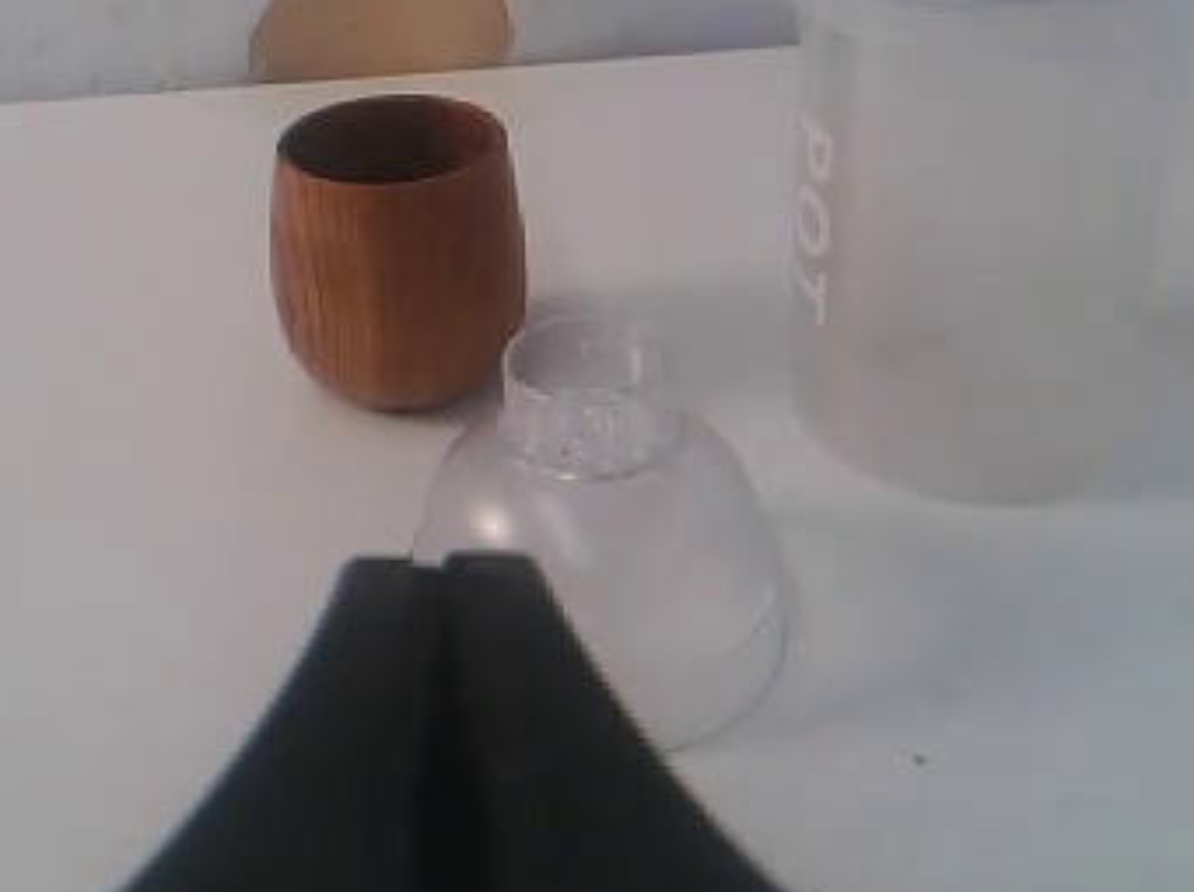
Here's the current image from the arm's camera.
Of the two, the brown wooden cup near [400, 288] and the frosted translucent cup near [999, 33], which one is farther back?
The farther one is the brown wooden cup.
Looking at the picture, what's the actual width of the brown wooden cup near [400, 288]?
It measures about 2.8 in.
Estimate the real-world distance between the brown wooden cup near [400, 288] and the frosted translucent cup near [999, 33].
About 6.7 in, straight-line.
